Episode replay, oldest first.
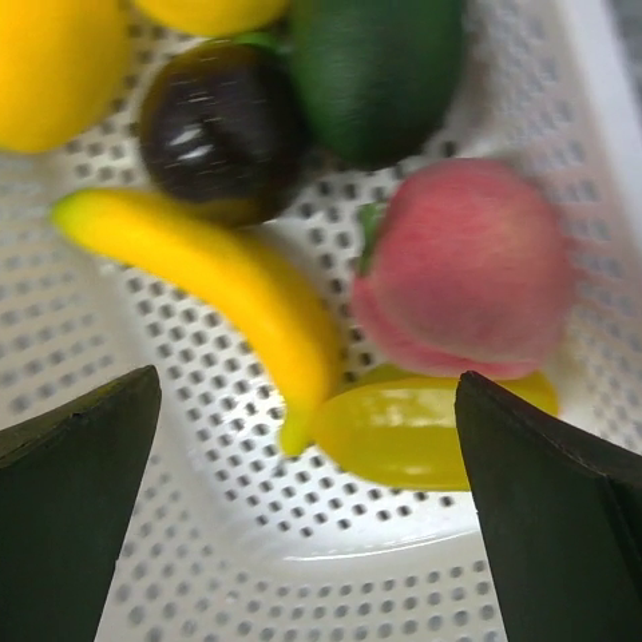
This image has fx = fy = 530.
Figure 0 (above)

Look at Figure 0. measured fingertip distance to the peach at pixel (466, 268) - 0.06m
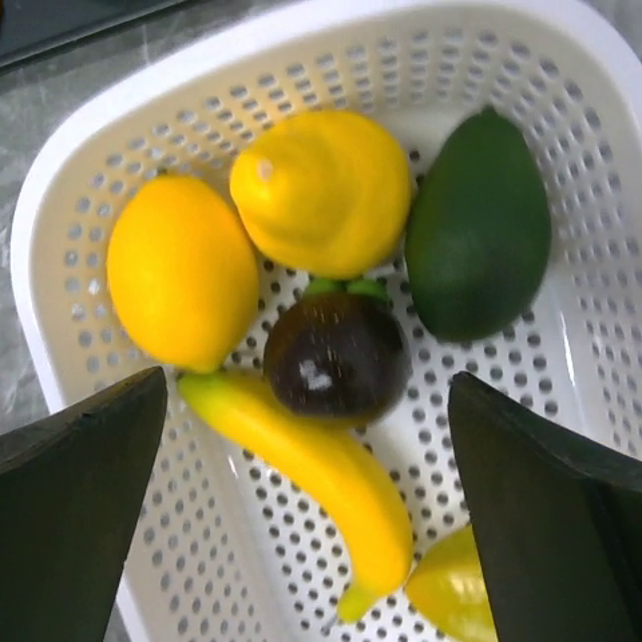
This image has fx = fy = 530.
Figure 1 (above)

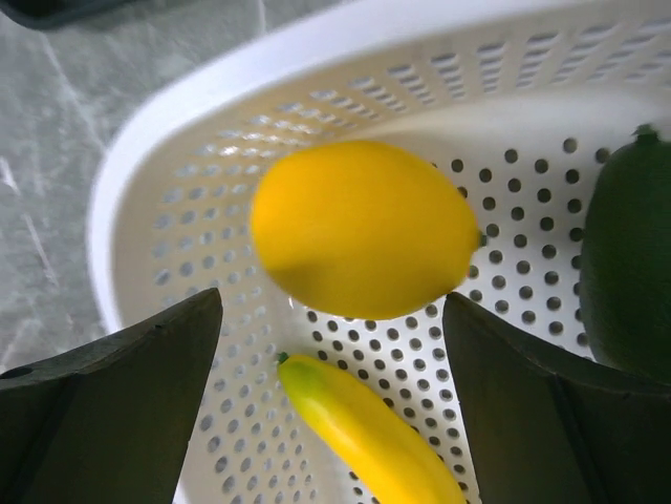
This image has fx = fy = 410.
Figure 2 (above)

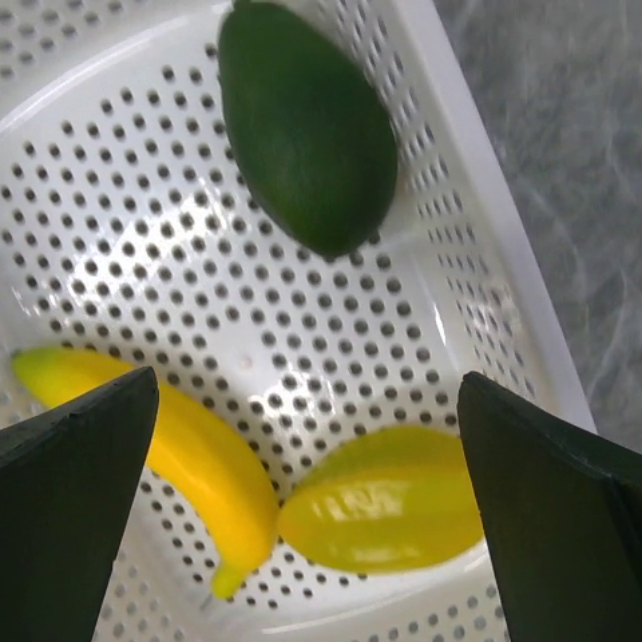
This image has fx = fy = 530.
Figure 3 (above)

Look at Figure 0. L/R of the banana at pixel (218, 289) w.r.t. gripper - left
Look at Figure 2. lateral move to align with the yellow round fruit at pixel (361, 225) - right: 0.01m
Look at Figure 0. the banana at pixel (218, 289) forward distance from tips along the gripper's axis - 0.06m
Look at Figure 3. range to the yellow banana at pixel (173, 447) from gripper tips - 0.11m
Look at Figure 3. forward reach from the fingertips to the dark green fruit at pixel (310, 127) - 0.08m
